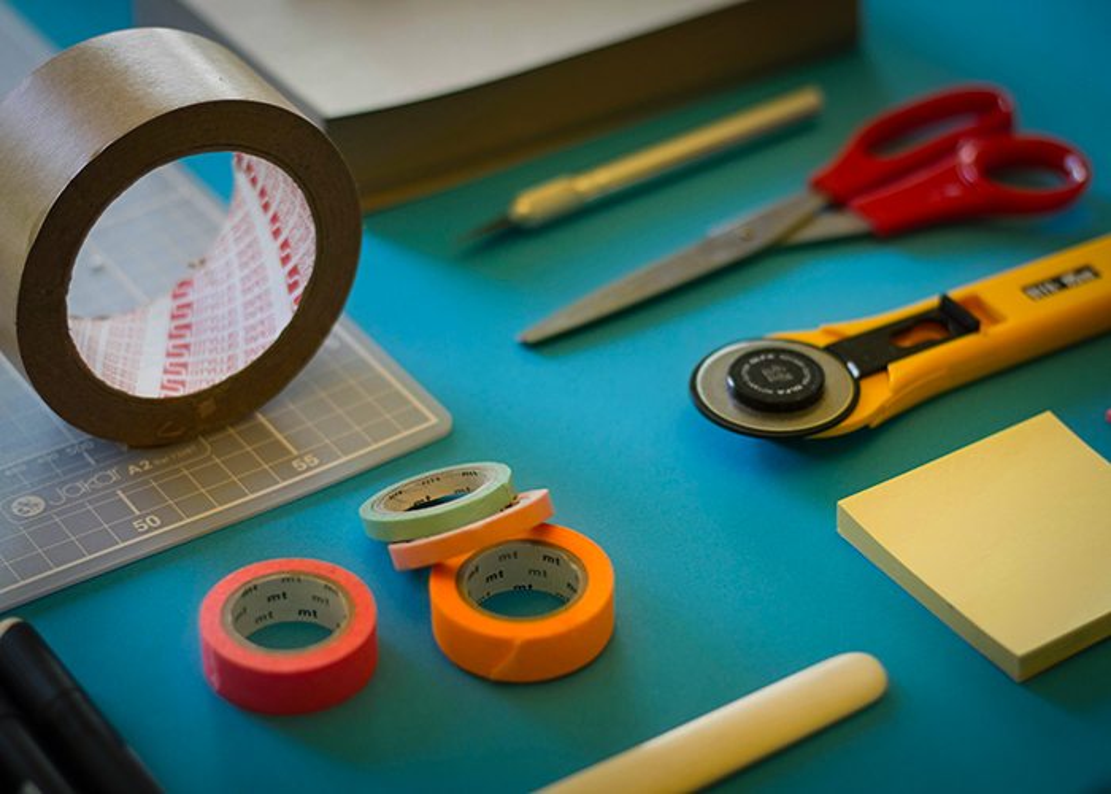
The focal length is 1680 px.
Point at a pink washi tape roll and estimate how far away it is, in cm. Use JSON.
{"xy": [296, 664], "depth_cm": 40.7}
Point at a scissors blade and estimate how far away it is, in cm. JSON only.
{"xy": [683, 265], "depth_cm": 54.5}
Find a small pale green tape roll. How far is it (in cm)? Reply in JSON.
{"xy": [437, 502], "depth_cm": 47.1}
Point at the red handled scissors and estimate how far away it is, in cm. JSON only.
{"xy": [870, 196], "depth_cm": 57.5}
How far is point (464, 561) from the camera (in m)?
0.432
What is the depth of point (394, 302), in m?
0.544
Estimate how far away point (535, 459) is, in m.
0.483
